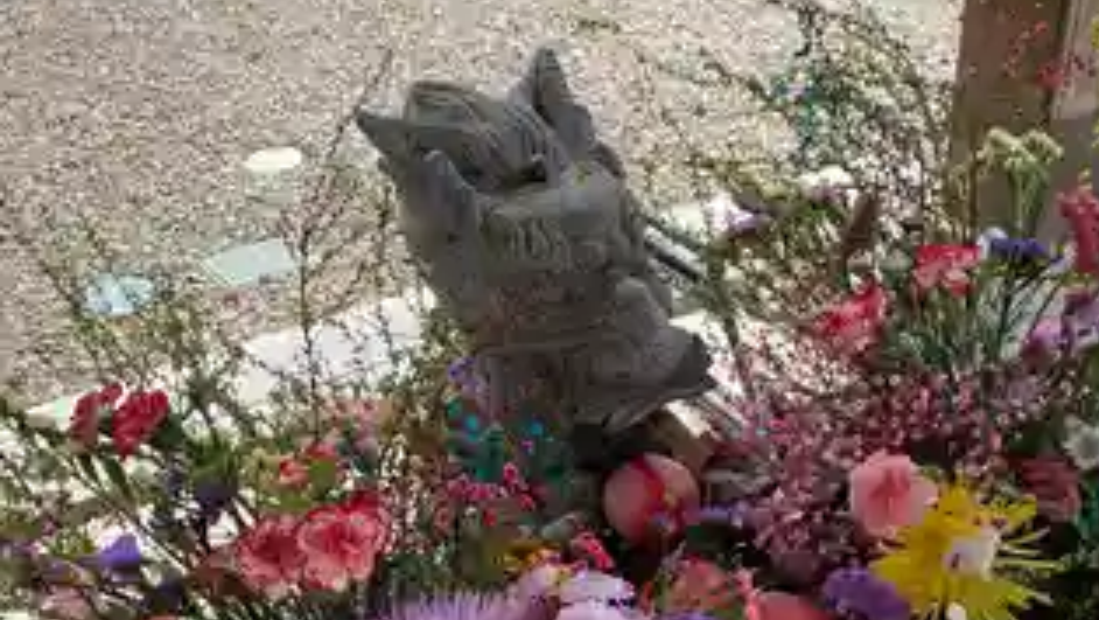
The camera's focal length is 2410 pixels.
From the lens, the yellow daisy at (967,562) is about 148 cm away.
